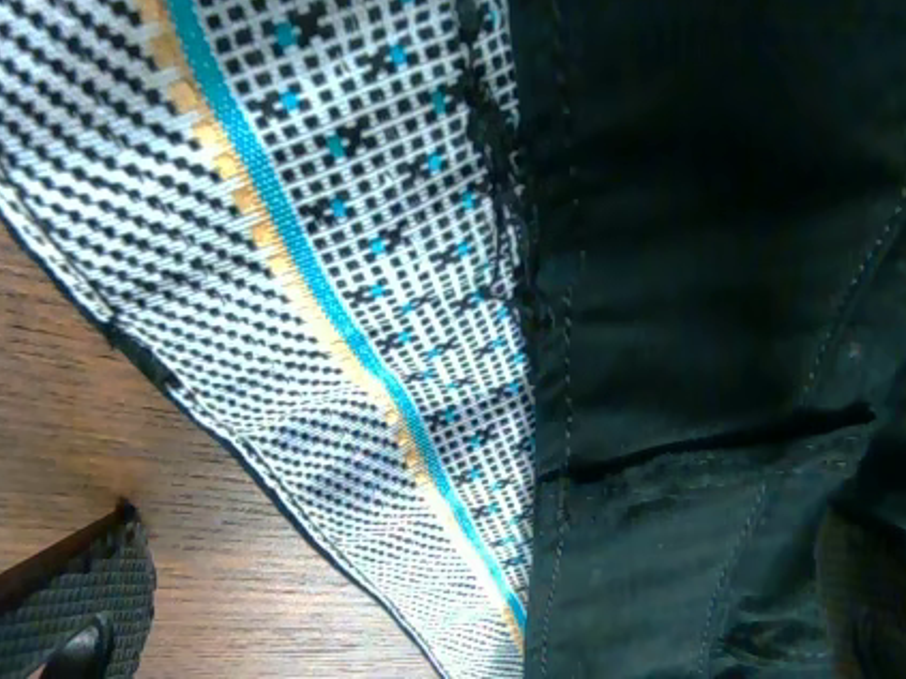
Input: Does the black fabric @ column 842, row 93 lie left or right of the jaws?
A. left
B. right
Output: B
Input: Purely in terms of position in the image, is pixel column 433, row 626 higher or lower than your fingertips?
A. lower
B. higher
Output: A
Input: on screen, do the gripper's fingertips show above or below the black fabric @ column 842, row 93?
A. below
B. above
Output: A
